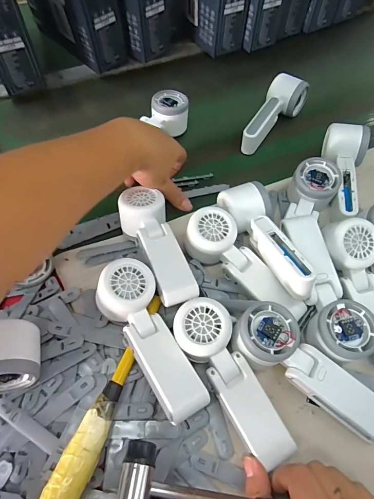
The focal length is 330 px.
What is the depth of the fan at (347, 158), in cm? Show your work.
Edges: (349, 124), (333, 221)
Physical size ≈ 13.7 cm
Apparent size = √((349 - 333)² + (221 - 124)²) = 98 px
Depth = focal length · physical size / apparent size = 330 · 13.7 / 98 = 46.1 cm
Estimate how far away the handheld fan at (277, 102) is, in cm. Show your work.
Edges: (296, 76), (250, 155)
Physical size ≈ 14.9 cm
Apparent size = √((296 - 250)² + (155 - 76)²) = 91 px
Depth = focal length · physical size / apparent size = 330 · 14.9 / 91 = 54.0 cm
